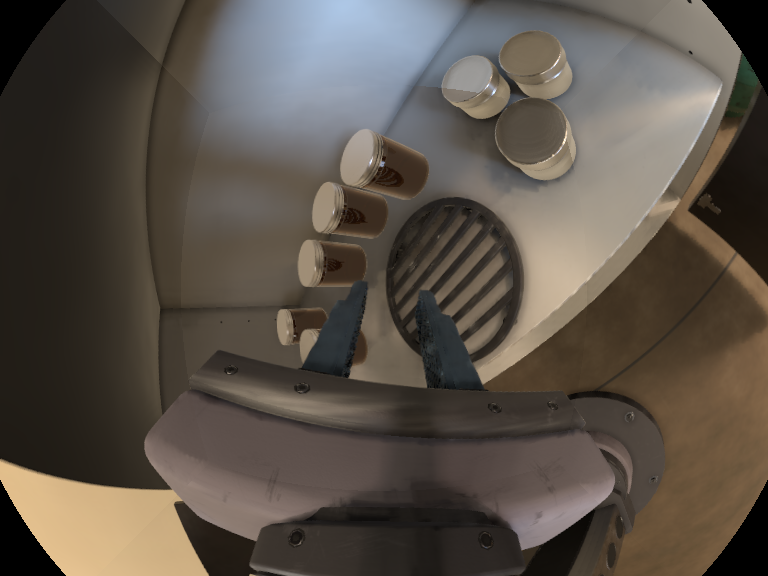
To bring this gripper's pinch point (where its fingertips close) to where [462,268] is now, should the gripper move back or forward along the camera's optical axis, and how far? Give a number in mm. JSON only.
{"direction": "forward", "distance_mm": 56}

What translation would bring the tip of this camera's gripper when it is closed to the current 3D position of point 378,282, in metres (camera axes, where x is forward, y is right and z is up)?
(0.166, -0.014, 0.017)

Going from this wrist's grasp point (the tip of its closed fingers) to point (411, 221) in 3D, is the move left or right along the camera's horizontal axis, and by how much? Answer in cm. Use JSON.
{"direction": "right", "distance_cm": 2.6}

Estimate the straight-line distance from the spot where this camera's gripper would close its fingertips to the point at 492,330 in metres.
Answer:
0.109

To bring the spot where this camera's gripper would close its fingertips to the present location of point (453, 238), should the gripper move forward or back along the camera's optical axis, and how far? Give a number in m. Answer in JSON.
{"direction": "forward", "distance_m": 0.044}

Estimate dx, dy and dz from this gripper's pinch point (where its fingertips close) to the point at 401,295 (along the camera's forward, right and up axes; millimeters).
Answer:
(129, 16, -1)

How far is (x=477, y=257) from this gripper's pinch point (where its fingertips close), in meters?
0.105

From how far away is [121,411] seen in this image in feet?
0.445

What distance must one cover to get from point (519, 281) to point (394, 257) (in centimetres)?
16.6

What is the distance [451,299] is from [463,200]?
101 mm

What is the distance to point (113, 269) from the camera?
0.520 ft

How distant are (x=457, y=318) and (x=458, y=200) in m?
0.119

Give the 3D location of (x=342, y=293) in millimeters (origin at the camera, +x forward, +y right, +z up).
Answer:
(454, -74, -10)

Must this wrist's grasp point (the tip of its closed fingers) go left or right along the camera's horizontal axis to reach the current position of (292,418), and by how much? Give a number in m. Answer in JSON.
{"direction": "left", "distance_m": 0.030}

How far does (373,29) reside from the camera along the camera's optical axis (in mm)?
216

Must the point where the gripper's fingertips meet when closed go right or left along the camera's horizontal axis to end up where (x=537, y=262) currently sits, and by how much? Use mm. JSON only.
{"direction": "right", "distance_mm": 129}

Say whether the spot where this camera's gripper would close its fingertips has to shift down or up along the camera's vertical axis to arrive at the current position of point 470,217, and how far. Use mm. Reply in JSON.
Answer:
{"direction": "up", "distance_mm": 77}

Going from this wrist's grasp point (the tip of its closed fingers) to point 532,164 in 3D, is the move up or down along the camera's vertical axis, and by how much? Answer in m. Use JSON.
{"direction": "up", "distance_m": 0.104}

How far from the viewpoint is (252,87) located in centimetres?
22.3

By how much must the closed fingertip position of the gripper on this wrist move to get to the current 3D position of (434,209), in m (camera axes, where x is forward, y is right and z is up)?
(0.062, 0.049, 0.095)
